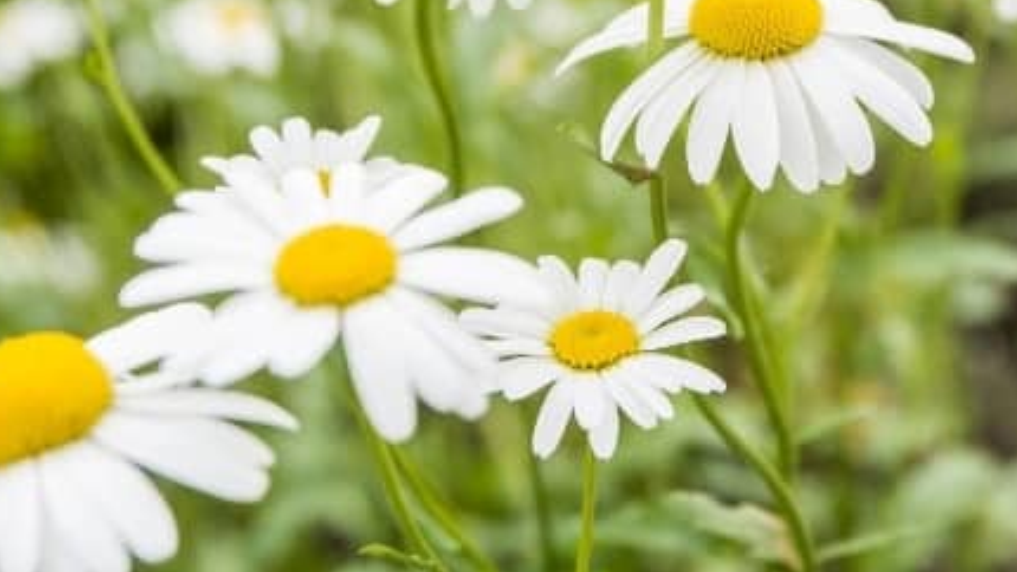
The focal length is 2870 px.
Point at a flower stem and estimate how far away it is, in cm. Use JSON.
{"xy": [109, 57], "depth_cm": 39.2}
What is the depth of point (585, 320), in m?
0.34
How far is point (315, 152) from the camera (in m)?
0.34
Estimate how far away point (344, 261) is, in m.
0.30
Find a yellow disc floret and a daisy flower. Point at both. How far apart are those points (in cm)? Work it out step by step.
Yellow disc floret: pixel (29, 398), depth ≈ 30.1 cm
Daisy flower: pixel (339, 282), depth ≈ 30.2 cm
Gap across the image ≈ 3.4 cm
Depth gap = 30.2 − 30.1 = 0.1 cm
Distance = √(gap across the image² + depth gap²) = √(3.4² + 0.1²) = 3.4 cm
